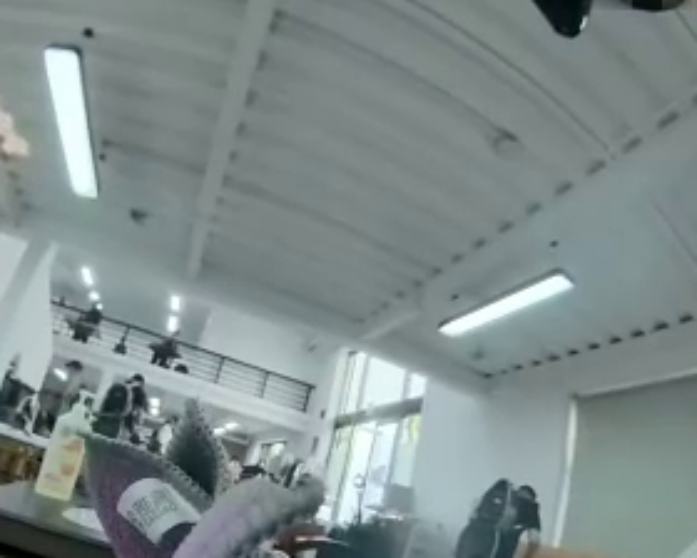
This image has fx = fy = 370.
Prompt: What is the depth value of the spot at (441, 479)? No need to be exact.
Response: I'd estimate 185 inches.

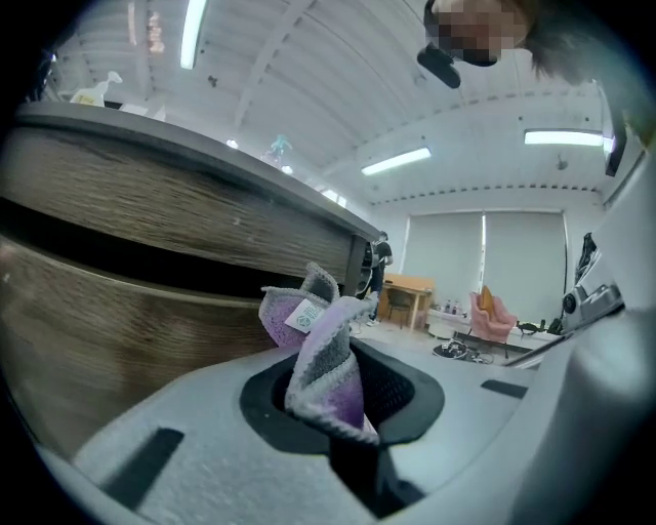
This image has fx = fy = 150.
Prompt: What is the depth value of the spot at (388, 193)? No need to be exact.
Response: I'd estimate 145 inches.

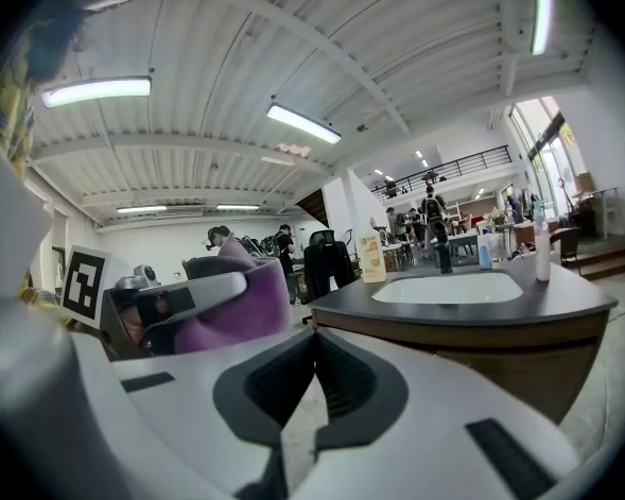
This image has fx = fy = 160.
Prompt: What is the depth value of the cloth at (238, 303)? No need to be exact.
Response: I'd estimate 6 inches.

